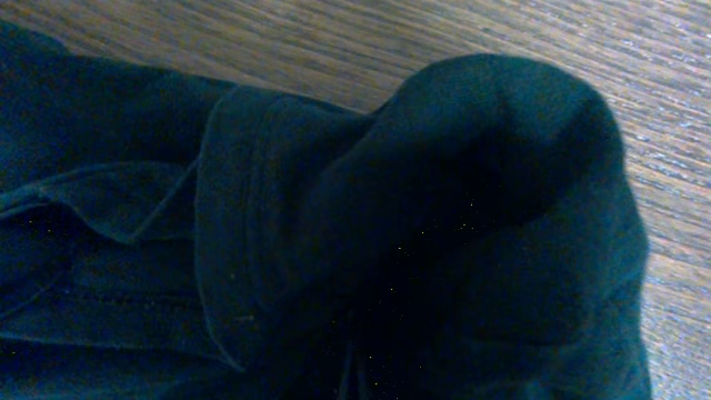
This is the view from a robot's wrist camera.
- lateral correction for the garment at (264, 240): 2 cm left
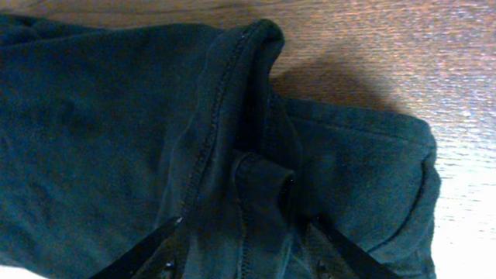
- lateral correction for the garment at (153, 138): 4 cm left
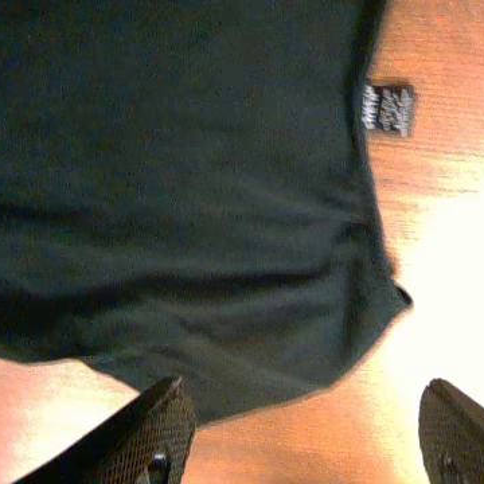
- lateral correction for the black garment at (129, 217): 9 cm left
